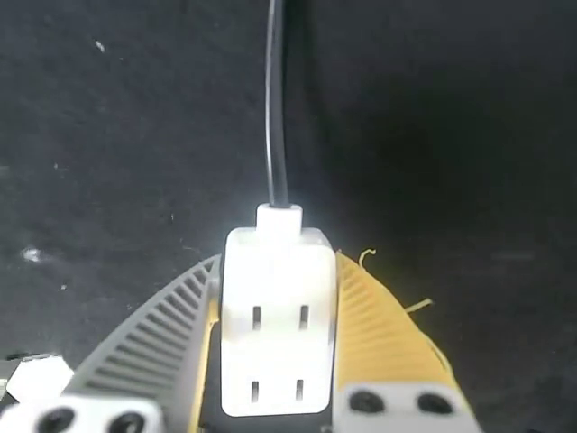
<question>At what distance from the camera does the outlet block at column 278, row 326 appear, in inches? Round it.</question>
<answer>5 inches</answer>
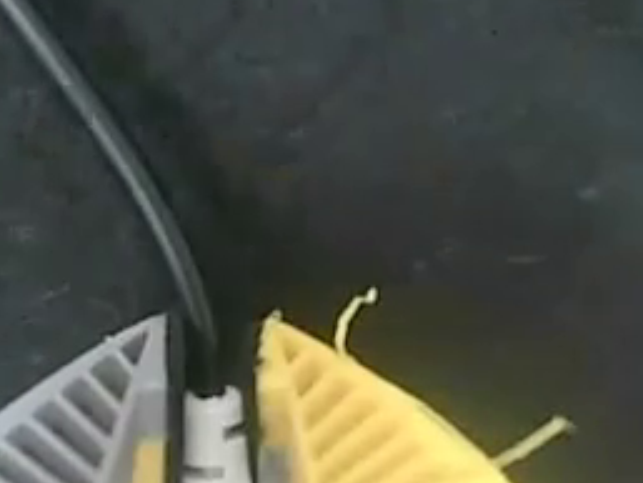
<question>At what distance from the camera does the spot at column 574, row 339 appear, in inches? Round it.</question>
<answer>5 inches</answer>
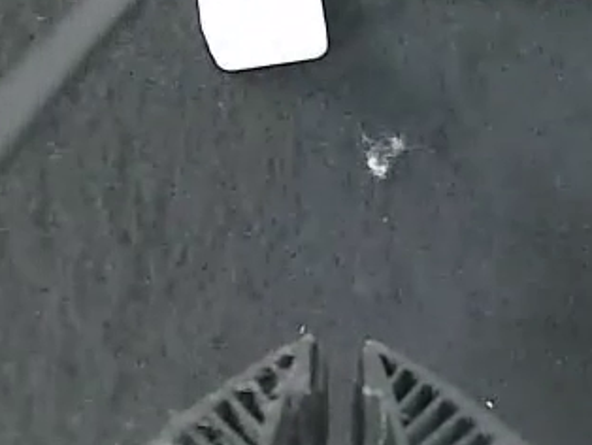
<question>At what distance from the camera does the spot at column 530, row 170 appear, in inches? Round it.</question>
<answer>8 inches</answer>
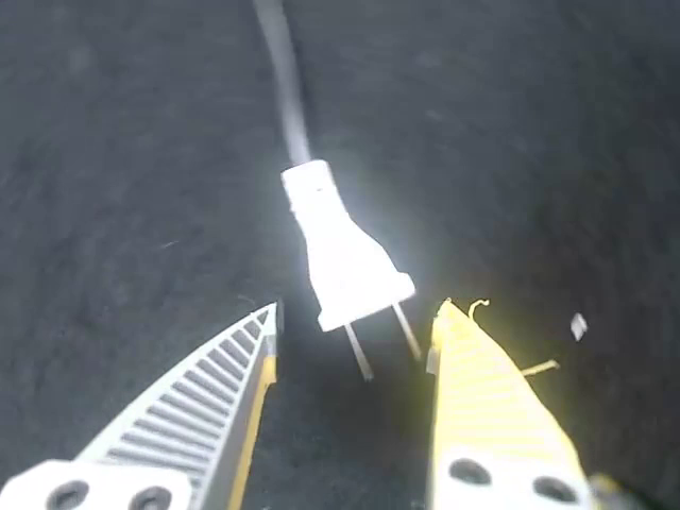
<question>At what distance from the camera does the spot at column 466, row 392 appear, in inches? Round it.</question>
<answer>4 inches</answer>
